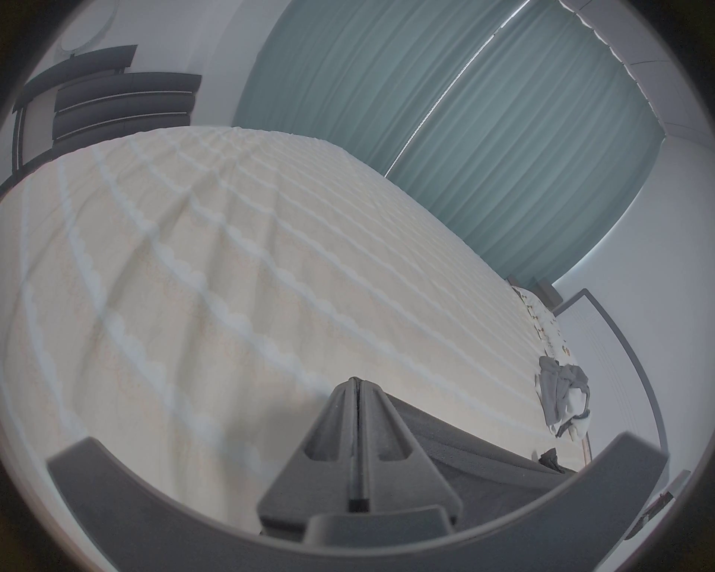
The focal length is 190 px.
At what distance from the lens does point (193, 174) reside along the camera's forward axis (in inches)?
8.55

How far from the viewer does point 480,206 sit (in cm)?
123.6

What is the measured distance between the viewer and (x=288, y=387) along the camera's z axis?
0.447ft

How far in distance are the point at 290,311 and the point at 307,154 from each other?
2.067 feet

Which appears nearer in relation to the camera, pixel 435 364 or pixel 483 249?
pixel 435 364

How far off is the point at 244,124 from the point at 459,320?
2415mm

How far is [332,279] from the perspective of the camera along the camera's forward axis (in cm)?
24.4

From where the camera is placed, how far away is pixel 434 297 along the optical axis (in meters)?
0.364

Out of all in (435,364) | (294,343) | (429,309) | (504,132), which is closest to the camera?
(294,343)

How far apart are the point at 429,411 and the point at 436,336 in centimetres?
12.4

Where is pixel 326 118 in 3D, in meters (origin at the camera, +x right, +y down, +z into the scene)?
(-0.240, -1.334, 1.234)

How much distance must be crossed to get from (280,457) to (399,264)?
344mm

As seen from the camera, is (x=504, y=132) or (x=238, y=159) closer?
(x=238, y=159)

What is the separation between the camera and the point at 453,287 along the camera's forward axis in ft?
1.518

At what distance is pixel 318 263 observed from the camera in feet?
0.812

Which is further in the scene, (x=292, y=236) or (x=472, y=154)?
(x=472, y=154)

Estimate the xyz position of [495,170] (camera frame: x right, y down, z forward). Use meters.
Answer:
(0.990, -0.826, 1.065)

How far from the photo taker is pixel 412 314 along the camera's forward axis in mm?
288

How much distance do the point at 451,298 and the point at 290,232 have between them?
0.361 metres

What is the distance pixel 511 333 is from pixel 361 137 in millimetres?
1554

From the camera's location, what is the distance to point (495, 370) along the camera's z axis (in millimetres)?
320

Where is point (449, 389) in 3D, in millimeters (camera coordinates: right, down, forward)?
(125, 139, 225)

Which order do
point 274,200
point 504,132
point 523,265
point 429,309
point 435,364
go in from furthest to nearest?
point 523,265 → point 504,132 → point 429,309 → point 274,200 → point 435,364
